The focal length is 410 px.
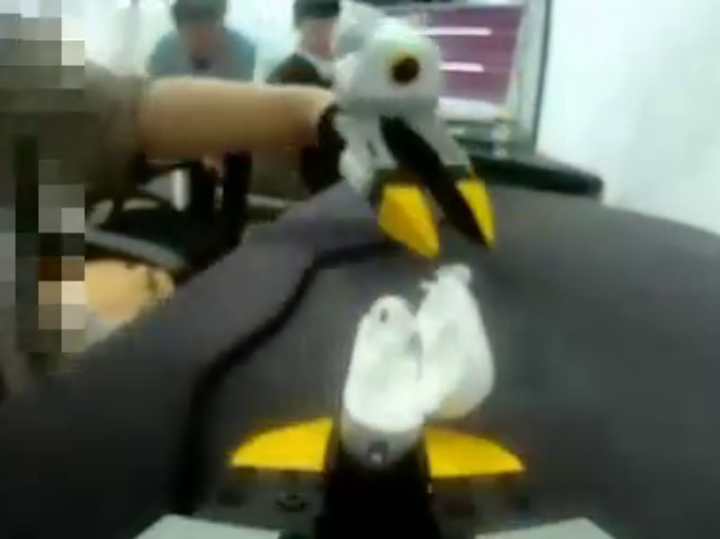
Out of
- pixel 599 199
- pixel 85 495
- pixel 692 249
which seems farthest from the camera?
pixel 599 199

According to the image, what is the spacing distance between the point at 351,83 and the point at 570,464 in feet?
0.880

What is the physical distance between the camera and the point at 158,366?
0.148 metres

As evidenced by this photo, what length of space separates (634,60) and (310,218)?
1210 millimetres

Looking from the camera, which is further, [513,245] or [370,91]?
[513,245]

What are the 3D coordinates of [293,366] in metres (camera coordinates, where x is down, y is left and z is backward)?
(0.039, 0.027, -0.160)

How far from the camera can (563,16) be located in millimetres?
1605

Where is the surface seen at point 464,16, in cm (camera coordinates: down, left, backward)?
(-52.8, -21.6, -71.5)

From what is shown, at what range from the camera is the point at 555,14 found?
172.6cm

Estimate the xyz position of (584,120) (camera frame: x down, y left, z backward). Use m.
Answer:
(-0.598, -0.911, -1.401)

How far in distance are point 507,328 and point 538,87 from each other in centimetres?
245.0

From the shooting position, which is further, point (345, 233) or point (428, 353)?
point (345, 233)

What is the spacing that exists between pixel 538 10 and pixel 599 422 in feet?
8.597

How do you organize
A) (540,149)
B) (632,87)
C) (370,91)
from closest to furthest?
(370,91) → (632,87) → (540,149)

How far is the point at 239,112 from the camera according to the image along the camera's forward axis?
344 mm

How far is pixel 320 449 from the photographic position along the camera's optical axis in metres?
0.092

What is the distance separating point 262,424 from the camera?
128mm

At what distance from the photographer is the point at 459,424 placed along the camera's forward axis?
134mm

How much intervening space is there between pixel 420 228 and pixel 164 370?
0.156 m

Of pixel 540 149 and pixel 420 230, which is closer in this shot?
pixel 420 230

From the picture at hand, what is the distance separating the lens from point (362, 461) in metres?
0.103

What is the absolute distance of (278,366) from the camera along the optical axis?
16.0 centimetres

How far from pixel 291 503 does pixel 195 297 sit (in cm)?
15.6
